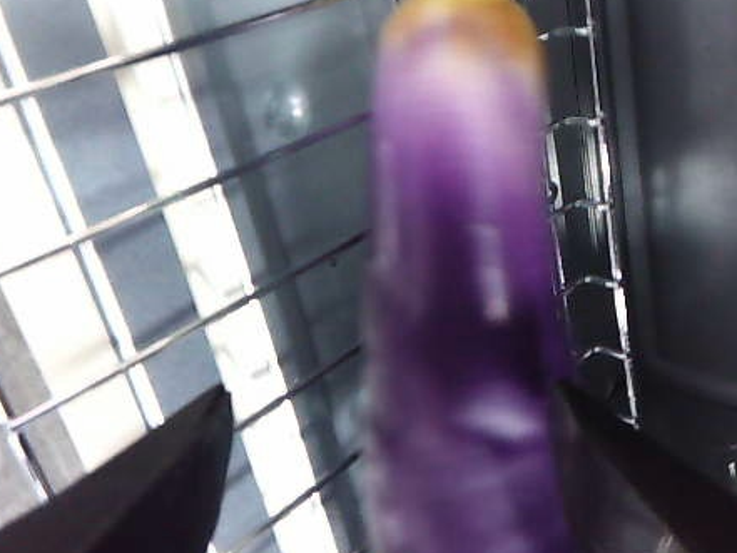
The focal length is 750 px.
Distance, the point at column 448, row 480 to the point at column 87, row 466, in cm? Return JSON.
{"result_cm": 11.4}
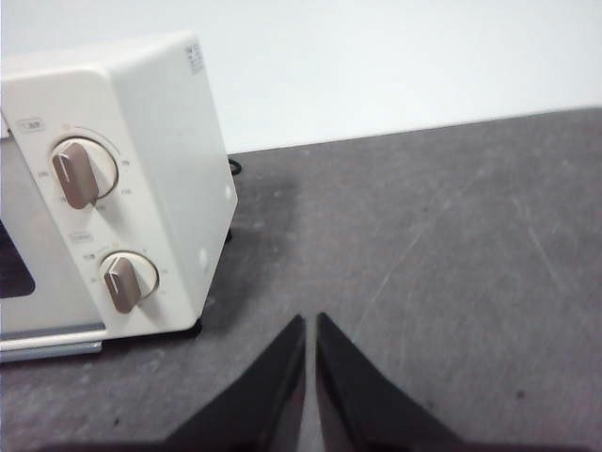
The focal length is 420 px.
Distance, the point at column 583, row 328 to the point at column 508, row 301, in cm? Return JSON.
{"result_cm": 4.9}
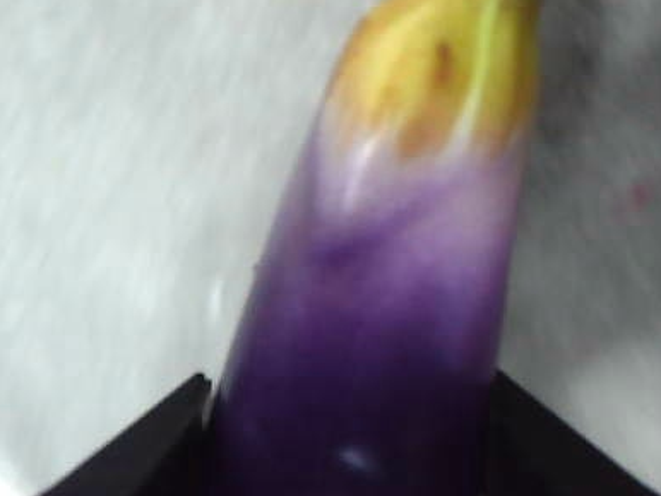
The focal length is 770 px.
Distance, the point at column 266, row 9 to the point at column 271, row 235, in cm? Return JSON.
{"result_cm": 4.8}
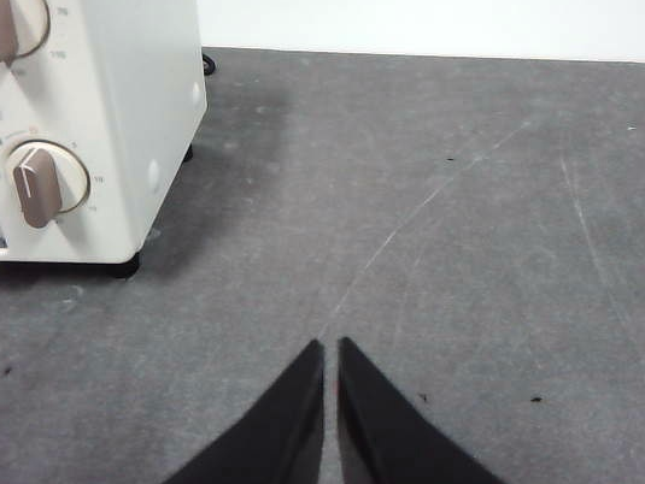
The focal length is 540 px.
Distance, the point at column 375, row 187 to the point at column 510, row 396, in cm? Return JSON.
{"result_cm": 19.5}
